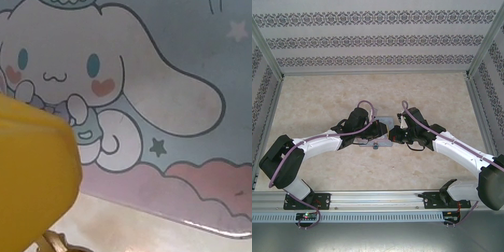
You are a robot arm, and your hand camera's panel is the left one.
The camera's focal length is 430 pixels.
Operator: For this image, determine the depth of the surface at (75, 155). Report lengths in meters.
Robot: 0.085 meters.
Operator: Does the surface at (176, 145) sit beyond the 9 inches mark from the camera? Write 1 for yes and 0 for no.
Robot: 0
